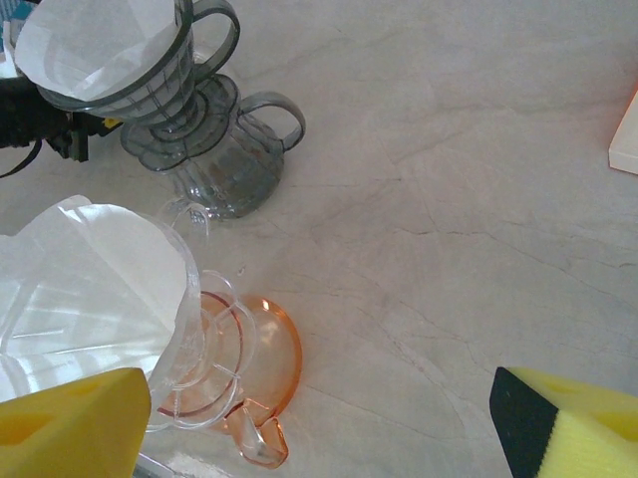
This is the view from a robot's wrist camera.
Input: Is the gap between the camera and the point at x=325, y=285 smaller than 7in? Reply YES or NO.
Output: NO
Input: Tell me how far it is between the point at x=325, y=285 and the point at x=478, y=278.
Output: 4.7in
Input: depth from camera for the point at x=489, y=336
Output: 10.9in
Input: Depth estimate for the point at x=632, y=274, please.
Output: 10.6in
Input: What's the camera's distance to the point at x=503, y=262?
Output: 11.6in
